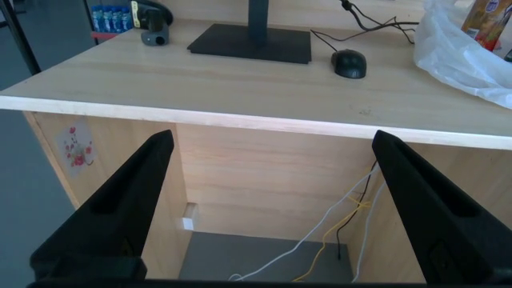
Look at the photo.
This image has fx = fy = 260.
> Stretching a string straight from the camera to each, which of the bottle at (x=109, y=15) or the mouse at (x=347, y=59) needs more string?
The bottle.
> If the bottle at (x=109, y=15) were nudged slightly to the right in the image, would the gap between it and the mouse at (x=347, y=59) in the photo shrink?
Yes.
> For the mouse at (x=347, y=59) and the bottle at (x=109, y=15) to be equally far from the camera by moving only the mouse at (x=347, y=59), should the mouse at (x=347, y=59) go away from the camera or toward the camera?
Away from the camera.
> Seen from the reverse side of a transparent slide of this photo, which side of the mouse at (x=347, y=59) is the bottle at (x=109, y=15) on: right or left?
Right.
